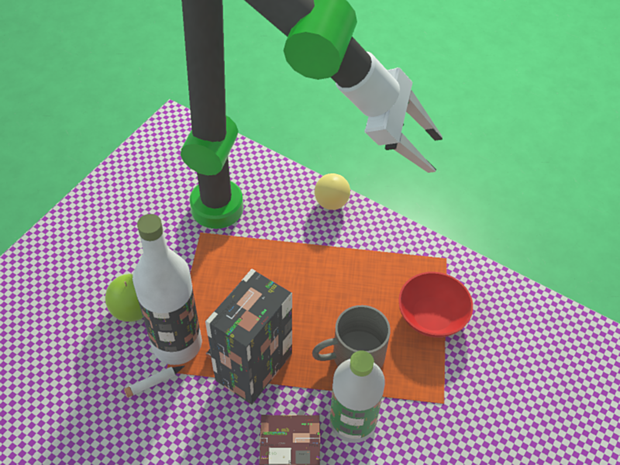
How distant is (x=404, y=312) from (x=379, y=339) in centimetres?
5.8

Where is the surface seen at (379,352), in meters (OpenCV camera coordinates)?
(0.100, 0.172, 1.163)

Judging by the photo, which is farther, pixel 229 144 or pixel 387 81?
pixel 229 144

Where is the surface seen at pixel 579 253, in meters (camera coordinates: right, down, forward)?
(0.818, 0.062, 2.462)

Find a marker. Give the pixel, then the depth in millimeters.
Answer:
(152,380), 1185 millimeters

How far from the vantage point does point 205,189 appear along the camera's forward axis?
131.7 centimetres

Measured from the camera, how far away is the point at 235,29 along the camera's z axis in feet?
10.014

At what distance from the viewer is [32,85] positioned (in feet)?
9.351

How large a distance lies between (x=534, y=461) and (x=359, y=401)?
28.8 cm

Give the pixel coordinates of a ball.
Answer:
(332, 191)

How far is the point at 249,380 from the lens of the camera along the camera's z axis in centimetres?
111.8

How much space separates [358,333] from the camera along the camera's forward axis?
1.250 m

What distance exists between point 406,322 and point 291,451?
267 mm

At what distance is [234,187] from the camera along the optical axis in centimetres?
138.1

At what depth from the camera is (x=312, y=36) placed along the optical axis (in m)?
0.903

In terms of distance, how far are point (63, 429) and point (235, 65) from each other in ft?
6.522

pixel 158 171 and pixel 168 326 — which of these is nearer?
pixel 168 326

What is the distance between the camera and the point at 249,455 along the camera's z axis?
1137mm

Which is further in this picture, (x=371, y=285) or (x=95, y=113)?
(x=95, y=113)
